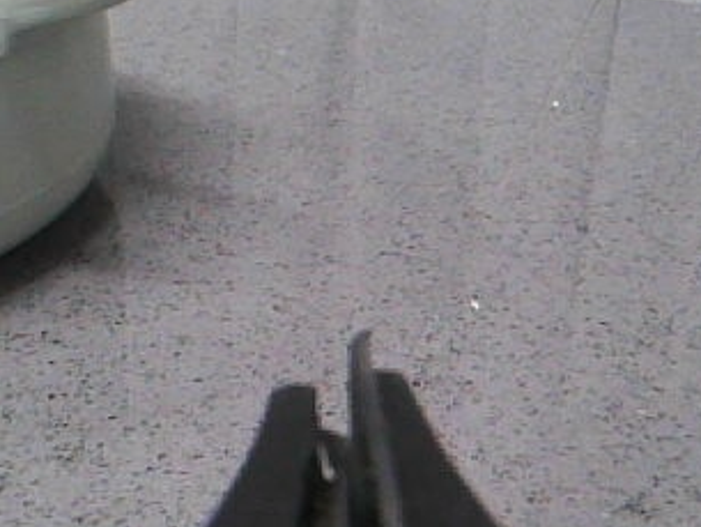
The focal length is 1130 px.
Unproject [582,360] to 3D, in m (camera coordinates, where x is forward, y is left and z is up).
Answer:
(0.417, -0.084, -0.034)

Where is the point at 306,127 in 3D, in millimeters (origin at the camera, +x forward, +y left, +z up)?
(568, 22, 69)

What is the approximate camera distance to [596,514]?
0.35 metres

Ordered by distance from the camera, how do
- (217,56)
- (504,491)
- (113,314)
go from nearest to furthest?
(504,491) < (113,314) < (217,56)

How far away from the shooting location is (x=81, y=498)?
347 mm

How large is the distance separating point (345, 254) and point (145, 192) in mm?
100

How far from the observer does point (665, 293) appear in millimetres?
456

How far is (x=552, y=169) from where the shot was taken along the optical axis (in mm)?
542

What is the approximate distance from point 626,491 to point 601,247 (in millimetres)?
145

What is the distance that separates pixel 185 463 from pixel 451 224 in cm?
18.2

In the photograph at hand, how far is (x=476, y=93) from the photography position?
2.017 feet

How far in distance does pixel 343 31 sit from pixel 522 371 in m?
0.34

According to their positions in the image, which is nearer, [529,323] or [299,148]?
[529,323]

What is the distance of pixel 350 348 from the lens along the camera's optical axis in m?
0.41

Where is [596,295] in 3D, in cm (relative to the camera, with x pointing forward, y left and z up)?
(45.2, -9.7, -1.2)

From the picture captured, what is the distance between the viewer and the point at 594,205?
51.4 centimetres

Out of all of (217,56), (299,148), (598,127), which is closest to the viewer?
(299,148)

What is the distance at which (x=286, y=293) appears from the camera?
1.452 ft

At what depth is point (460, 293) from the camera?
449 millimetres

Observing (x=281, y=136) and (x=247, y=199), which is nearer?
(x=247, y=199)

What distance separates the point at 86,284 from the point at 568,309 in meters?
0.19

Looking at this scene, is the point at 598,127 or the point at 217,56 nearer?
the point at 598,127

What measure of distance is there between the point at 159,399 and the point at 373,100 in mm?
263
